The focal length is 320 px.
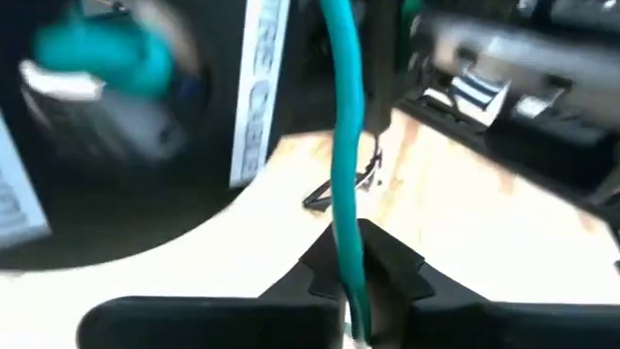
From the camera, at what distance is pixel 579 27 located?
70 millimetres

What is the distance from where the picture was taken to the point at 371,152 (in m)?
0.412

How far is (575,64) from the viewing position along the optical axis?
6.8 centimetres

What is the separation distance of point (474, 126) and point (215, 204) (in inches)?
21.85

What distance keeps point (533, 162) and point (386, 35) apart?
57 millimetres

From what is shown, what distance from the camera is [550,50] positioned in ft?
0.235

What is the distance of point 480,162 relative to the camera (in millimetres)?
498

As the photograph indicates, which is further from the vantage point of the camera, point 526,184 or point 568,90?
point 526,184

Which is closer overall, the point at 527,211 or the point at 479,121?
the point at 527,211

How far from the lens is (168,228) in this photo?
61 mm

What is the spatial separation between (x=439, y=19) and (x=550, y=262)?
1.352 ft

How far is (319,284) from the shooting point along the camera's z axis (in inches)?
2.44

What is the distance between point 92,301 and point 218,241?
0.290 feet

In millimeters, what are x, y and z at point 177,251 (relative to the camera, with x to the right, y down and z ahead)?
(-98, 57, 238)

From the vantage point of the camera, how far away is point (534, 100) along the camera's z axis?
78 mm

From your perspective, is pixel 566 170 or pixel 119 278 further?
pixel 119 278

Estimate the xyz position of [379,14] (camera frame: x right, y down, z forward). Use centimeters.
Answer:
(1.7, -3.8, 7.7)
